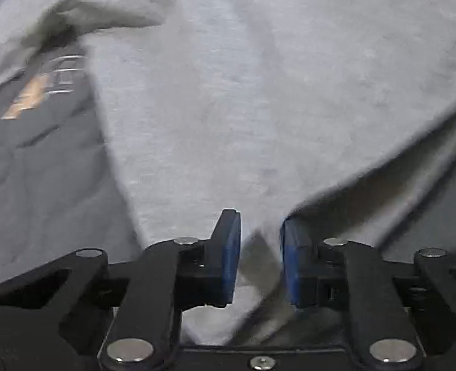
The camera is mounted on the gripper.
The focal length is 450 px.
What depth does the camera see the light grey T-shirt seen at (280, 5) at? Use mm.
Close to 251 mm.

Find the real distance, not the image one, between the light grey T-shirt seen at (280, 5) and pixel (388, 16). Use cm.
6.8 cm

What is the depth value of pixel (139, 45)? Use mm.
Roughly 296 mm from the viewpoint.

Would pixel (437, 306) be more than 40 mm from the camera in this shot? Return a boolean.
True

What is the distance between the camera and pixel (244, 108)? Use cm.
It's roughly 21.6 cm from the lens.

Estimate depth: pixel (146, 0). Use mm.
Depth: 314 mm.

